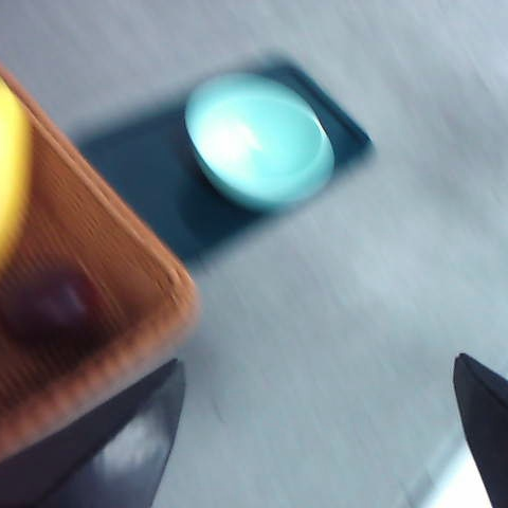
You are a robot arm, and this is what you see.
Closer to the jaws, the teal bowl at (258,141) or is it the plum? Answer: the plum
